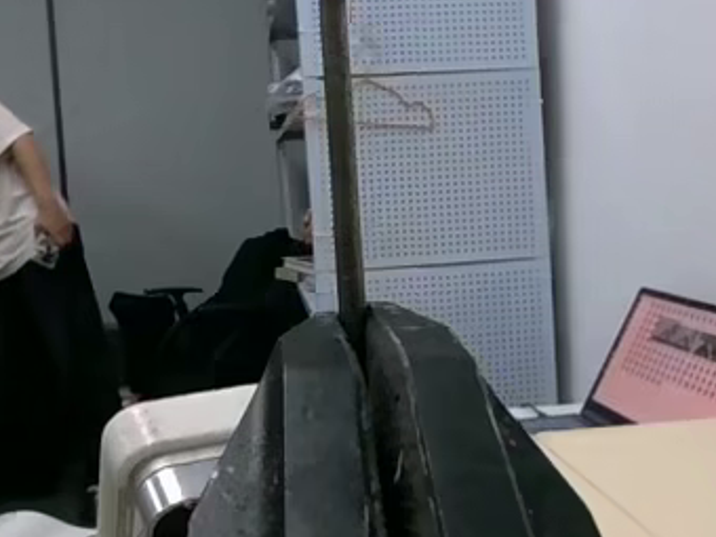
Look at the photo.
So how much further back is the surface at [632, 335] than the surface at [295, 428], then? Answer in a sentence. I'd say 1314 mm.
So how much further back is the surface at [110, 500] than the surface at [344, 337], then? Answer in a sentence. I'd say 70 mm.
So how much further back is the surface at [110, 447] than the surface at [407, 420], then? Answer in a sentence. I'd say 83 mm.
